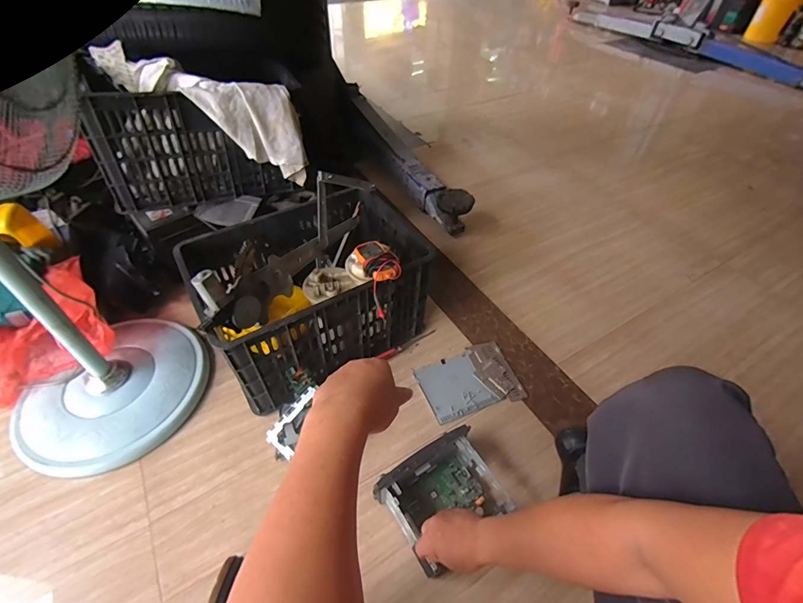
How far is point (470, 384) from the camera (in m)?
0.950
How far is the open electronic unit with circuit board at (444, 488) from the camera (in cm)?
71.7
